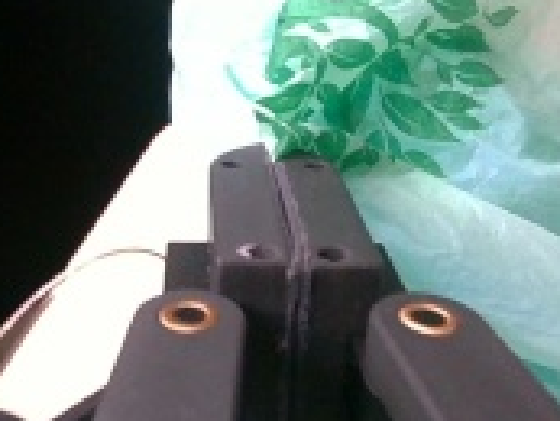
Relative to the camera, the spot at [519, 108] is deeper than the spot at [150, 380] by 7 cm.
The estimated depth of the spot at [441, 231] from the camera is 11 cm.
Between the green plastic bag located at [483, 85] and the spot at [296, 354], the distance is 7 cm.
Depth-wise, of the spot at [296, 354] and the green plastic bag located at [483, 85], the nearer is the spot at [296, 354].
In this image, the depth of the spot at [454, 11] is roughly 12 cm.
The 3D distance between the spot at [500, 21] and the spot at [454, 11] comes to 1 cm.
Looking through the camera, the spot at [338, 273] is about 8 cm away.
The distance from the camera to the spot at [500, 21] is 12 cm.
